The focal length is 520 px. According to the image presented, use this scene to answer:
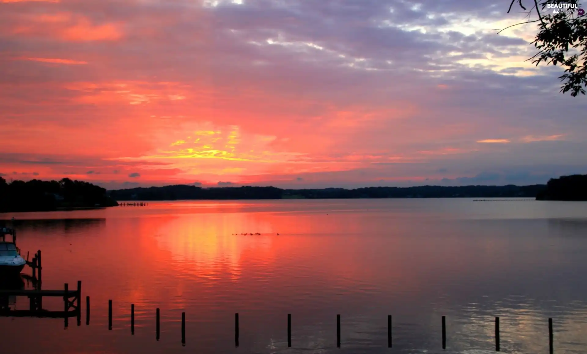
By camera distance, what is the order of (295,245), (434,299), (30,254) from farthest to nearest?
(295,245)
(30,254)
(434,299)

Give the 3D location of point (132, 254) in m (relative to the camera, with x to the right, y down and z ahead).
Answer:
(-19.61, 9.39, 63.09)

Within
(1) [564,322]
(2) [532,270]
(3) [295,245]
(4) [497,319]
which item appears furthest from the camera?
(3) [295,245]

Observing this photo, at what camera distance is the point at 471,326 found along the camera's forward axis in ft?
92.5

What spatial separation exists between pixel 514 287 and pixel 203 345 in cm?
2577

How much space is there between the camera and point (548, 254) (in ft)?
199

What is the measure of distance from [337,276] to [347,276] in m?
1.10

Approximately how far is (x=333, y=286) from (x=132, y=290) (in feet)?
49.8

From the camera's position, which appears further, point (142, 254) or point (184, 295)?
point (142, 254)

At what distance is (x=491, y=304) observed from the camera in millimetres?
33688

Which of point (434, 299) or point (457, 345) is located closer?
point (457, 345)

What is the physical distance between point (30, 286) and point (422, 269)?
113 ft

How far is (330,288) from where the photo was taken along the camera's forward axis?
38.8 metres

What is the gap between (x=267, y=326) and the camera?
28.2m

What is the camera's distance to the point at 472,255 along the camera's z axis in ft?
195

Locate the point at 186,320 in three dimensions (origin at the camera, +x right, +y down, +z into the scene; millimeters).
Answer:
(-6078, 8160, 29438)

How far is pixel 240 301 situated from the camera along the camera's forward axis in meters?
34.4

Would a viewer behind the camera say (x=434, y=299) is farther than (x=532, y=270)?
No

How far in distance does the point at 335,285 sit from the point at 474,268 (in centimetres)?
1697

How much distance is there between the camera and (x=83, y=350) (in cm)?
2450

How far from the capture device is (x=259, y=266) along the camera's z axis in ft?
170

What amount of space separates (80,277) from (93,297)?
10.1m

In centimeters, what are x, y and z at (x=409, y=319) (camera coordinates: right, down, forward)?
(667, 818, 2983)
